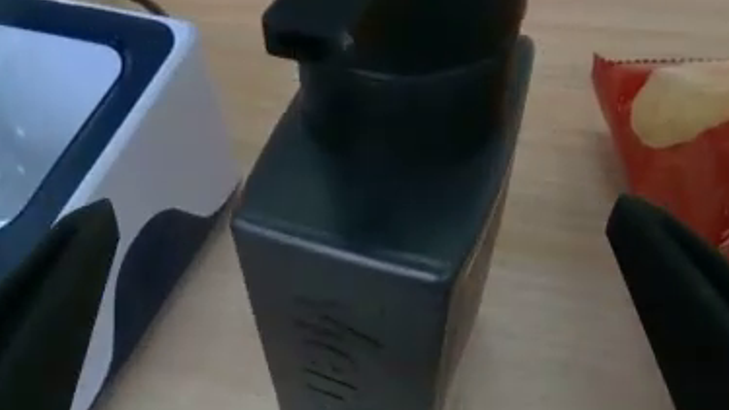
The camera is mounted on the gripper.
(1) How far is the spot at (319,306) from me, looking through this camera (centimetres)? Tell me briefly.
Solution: Looks like 9.4 centimeters.
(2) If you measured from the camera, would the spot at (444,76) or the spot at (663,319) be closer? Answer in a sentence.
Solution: Pretty sure it's the spot at (444,76).
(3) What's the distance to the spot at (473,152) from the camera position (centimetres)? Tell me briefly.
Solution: Close to 9.2 centimeters.
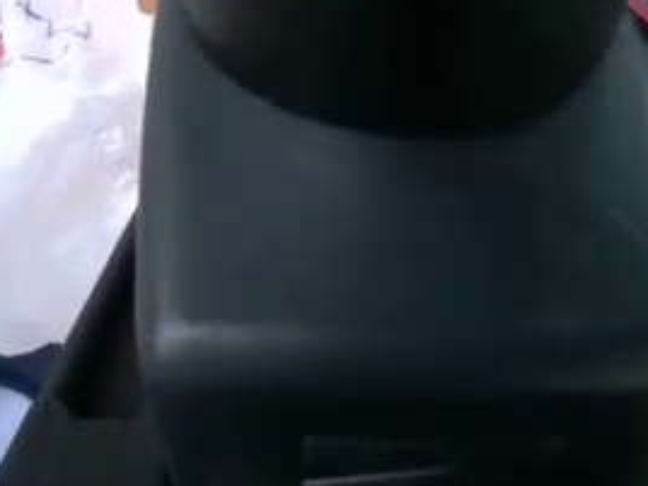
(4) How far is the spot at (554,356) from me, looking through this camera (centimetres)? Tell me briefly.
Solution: Looks like 5.7 centimeters.
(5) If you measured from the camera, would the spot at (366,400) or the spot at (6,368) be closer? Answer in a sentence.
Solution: Pretty sure it's the spot at (366,400).
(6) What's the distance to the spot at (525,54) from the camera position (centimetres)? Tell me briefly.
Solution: Close to 6.1 centimeters.
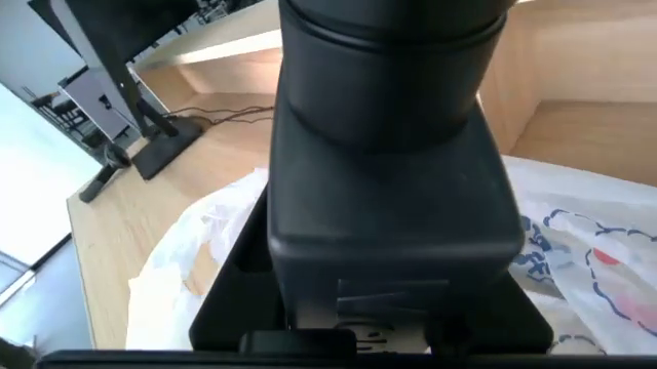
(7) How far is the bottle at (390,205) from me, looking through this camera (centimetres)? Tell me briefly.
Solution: Looks like 5.9 centimeters.
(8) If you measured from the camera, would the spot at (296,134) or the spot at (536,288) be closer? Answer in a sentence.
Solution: Pretty sure it's the spot at (296,134).
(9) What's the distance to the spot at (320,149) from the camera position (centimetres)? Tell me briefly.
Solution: Close to 6.5 centimeters.
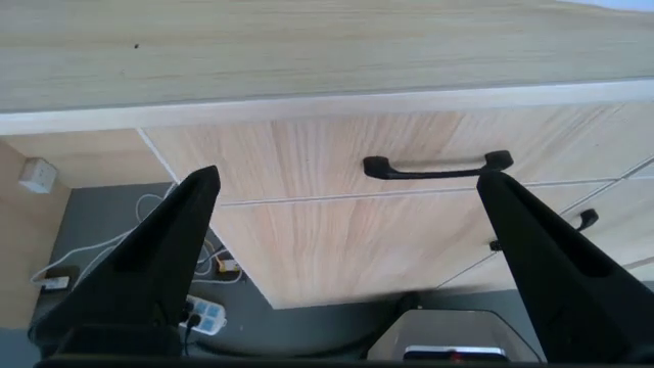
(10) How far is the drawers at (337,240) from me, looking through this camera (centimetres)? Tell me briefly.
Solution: Looks like 45.6 centimeters.
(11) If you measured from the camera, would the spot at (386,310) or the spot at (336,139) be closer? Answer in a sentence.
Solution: Pretty sure it's the spot at (336,139).
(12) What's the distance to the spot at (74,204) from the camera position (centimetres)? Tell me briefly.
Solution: Close to 104.5 centimeters.
